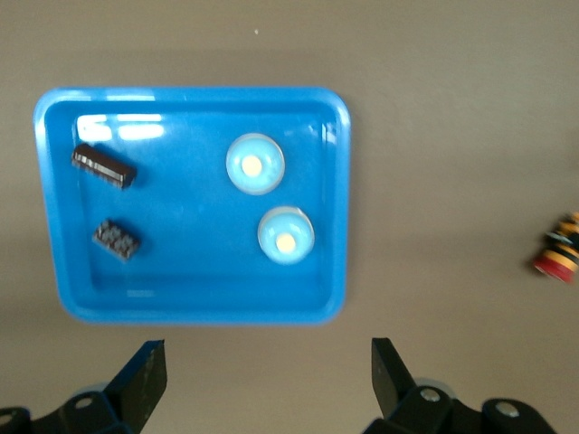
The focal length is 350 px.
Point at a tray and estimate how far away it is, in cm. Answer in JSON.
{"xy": [200, 268], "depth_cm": 42.9}
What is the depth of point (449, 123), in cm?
39.2
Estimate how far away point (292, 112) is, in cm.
38.8
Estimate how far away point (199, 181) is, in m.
0.41
